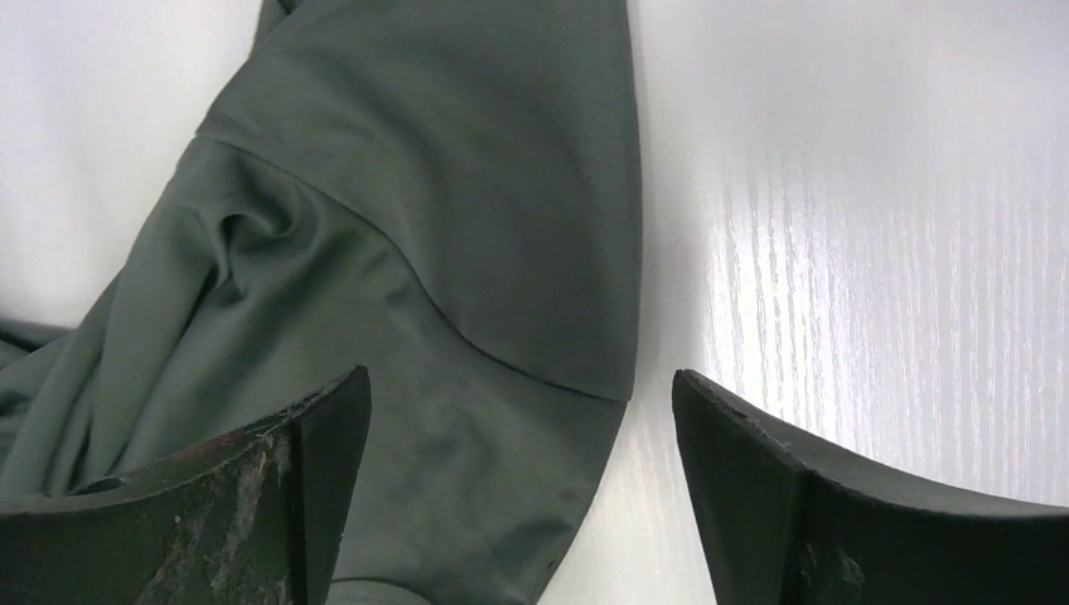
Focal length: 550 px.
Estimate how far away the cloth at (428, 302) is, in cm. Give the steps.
Actual size ≈ 19.8 cm
Opposite edges: (96, 302), (637, 302)
Apparent size = 637 - 96 = 541 px
Depth = focal length · actual size / apparent size = 550 · 19.8 / 541 = 20.1 cm
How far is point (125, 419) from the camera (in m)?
0.200
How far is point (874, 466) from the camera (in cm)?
8.4
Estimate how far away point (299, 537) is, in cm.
10.1
